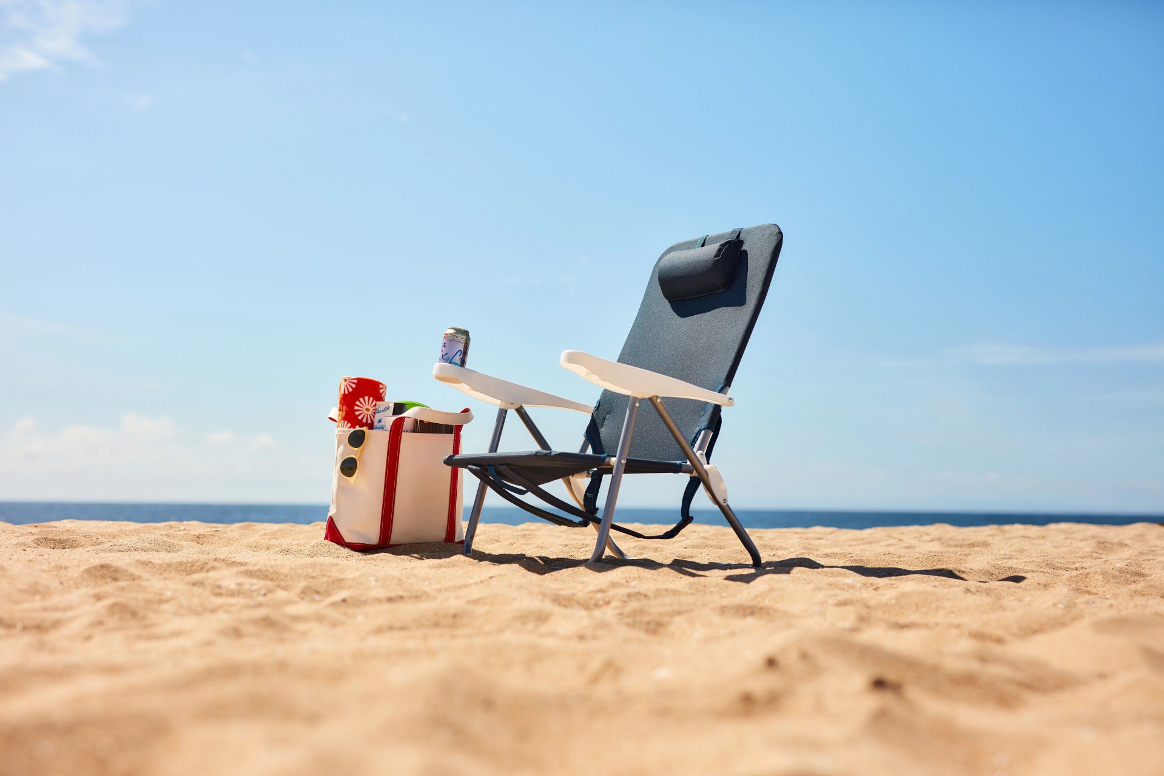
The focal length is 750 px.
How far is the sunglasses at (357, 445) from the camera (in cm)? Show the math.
Edges: (359, 428), (346, 477)
Physical size ≈ 22.2 cm
Size in the image = √((359 - 346)² + (477 - 428)²) = 51 px
Distance = focal length · physical size / size in the image = 750 · 22.2 / 51 = 326.5 cm
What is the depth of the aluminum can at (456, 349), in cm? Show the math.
Edges: (458, 327), (451, 364)
Physical size ≈ 15.6 cm
Size in the image = √((458 - 451)² + (364 - 327)²) = 38 px
Distance = focal length · physical size / size in the image = 750 · 15.6 / 38 = 307.9 cm
